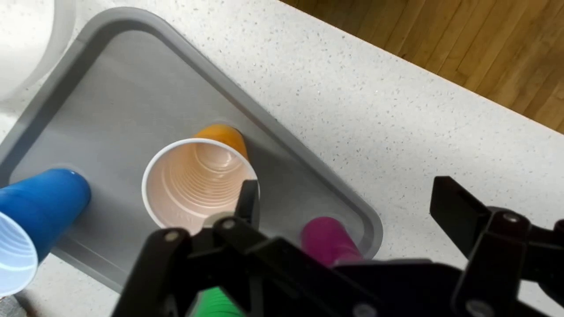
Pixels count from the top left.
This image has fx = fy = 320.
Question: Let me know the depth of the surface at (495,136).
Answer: about 384 millimeters

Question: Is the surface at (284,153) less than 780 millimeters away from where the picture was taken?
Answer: yes

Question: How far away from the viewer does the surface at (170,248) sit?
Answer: about 99 millimeters

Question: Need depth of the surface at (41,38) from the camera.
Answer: about 320 millimeters

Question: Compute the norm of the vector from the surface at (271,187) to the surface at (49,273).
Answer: about 316 millimeters

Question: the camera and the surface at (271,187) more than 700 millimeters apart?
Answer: no

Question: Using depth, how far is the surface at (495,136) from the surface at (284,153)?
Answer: about 254 millimeters

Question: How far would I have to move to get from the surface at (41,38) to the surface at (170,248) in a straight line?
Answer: about 335 millimeters

